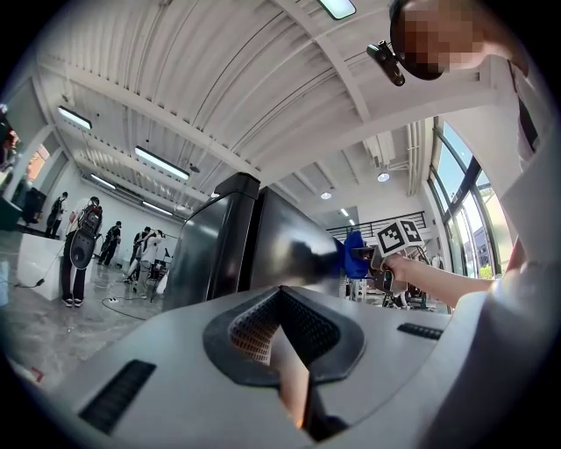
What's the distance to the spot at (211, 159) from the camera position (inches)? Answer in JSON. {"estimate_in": 89.7}
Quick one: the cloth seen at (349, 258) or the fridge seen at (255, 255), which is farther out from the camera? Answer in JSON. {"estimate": "cloth"}
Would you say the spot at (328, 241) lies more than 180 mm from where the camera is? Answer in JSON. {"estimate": true}
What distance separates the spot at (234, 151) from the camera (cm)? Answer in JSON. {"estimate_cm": 208.6}
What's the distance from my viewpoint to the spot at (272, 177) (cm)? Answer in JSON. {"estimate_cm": 225.4}
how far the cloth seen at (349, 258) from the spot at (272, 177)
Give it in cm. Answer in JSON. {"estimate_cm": 211.6}
